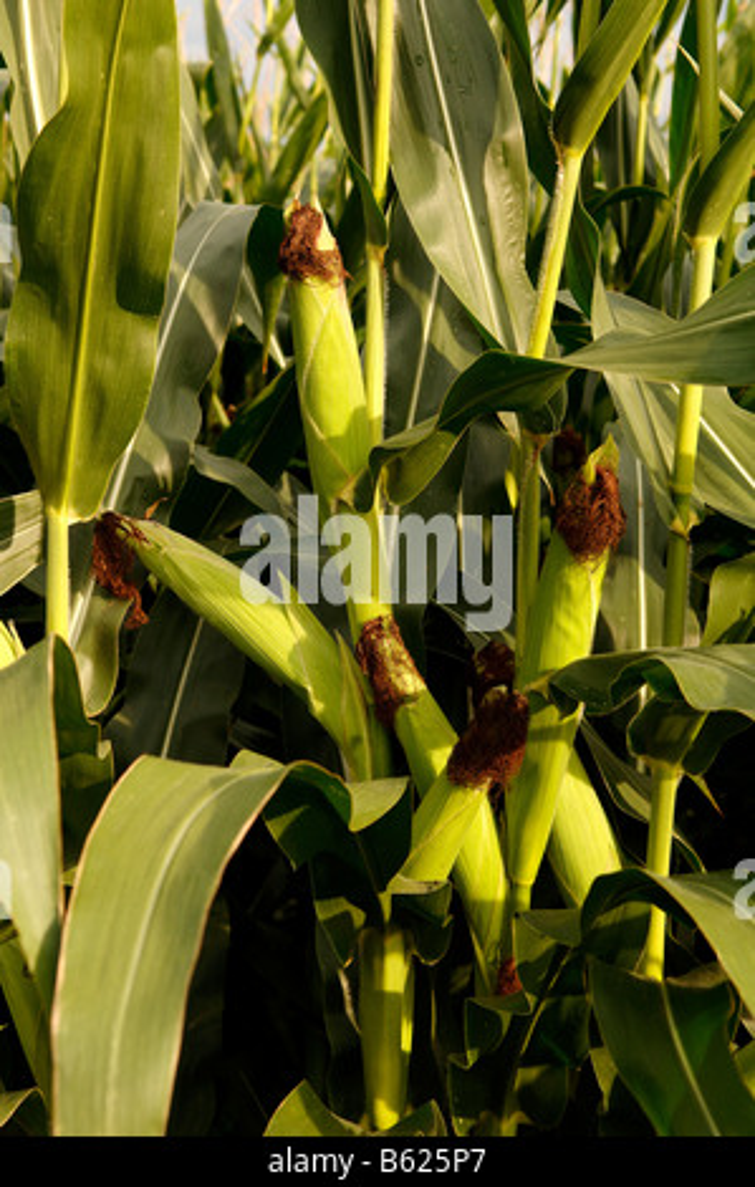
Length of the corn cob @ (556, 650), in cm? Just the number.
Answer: 27.4
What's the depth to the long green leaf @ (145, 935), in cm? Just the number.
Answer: 86.3
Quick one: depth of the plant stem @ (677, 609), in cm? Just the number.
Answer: 111.6
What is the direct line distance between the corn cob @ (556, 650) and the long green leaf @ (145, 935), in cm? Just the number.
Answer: 31.2
